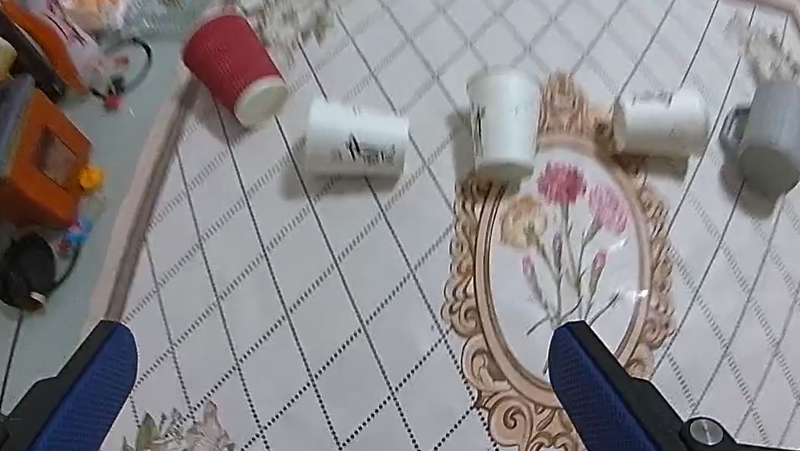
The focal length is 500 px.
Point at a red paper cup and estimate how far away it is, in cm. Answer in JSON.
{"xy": [224, 56], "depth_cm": 49.6}
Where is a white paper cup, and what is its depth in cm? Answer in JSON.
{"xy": [506, 96], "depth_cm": 42.5}
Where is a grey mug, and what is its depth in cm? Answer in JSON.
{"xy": [765, 137], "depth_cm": 35.5}
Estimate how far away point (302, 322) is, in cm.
42.5
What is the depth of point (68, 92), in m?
0.625
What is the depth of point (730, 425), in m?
0.302
